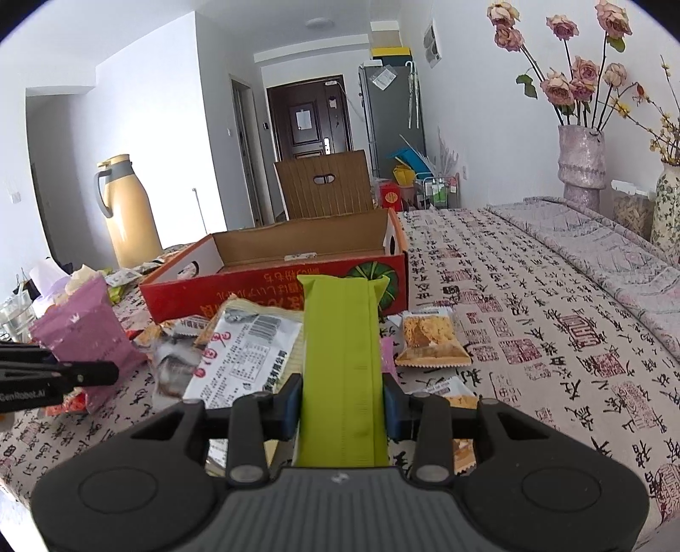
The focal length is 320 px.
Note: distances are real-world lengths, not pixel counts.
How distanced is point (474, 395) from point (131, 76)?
364.0 centimetres

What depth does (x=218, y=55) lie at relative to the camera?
2.357 metres

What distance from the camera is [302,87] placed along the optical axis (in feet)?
12.725

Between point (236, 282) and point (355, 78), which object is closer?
point (236, 282)

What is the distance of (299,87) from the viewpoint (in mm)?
3880

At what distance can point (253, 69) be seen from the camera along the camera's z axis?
3434 mm

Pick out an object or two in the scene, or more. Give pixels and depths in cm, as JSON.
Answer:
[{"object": "patterned desk", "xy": [531, 323], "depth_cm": 28.0}, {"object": "large silver-and-white packet", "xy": [247, 357], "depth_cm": 21.7}, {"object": "lime-green packet", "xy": [342, 348], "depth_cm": 13.2}]

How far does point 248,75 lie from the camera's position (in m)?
3.271

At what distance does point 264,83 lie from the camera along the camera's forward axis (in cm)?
380.5

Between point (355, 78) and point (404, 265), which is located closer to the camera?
point (404, 265)

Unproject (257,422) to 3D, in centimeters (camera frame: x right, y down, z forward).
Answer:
(-2.2, 3.0, 7.7)

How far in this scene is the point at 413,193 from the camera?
215.1 cm

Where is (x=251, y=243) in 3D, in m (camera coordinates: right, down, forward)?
(-0.158, -0.111, 0.536)

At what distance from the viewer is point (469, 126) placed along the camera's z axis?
150.6 centimetres

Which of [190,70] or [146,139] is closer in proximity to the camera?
[190,70]

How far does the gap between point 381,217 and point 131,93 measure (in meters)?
3.296

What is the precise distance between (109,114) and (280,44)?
8.249 ft

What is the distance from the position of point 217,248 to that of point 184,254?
104 mm
